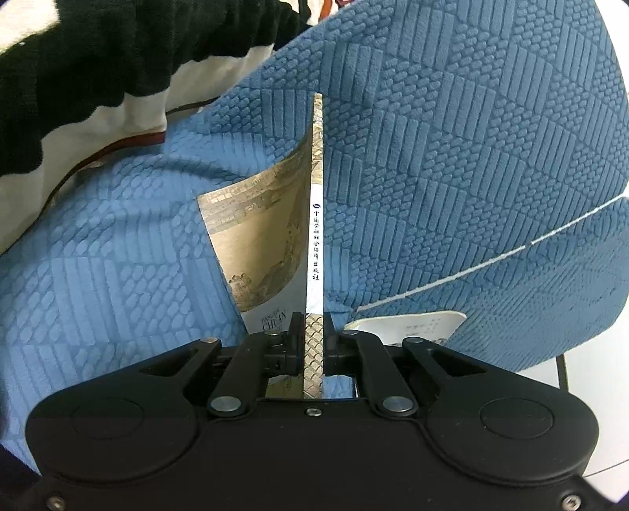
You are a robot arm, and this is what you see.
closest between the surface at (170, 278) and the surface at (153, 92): the surface at (153, 92)
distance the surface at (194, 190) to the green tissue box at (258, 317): can't see any green tissue box
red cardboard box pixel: red cardboard box not visible
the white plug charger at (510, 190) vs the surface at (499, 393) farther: not visible
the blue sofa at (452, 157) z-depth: 30.8 centimeters
